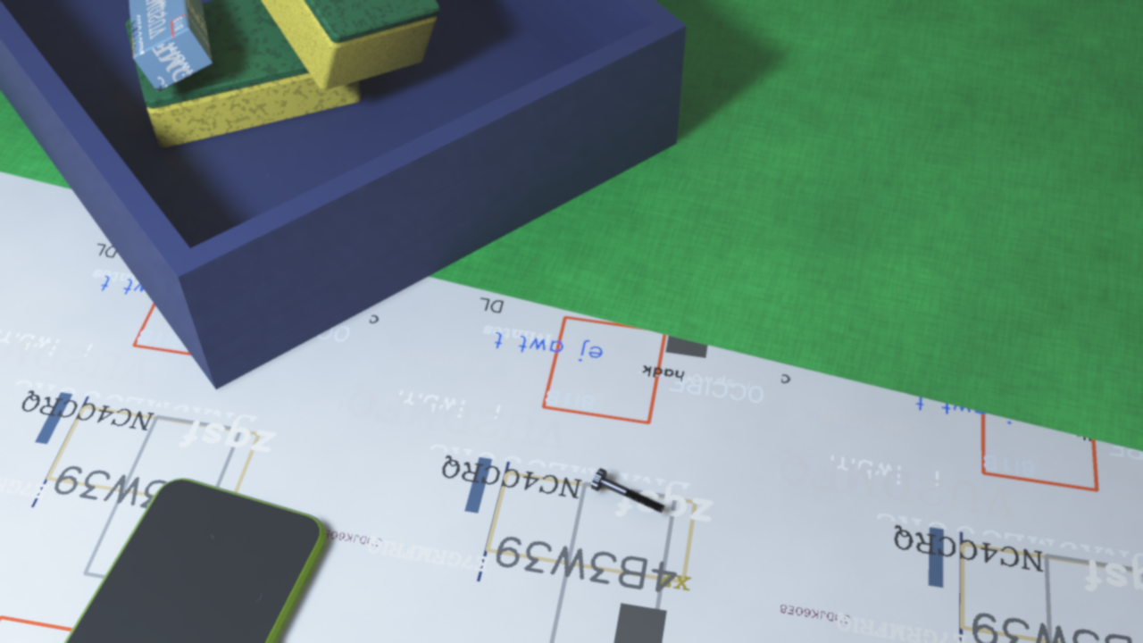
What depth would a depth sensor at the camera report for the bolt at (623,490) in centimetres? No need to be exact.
It's 56cm away.
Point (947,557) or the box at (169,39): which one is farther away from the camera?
The box at (169,39) is the farther one.
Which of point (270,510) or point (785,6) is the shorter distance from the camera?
Point (270,510), by the look of it.
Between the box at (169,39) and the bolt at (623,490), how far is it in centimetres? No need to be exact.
Just about 30cm.
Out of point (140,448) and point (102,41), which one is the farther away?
Probably point (102,41).
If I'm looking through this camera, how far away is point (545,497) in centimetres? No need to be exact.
Maybe 57cm.
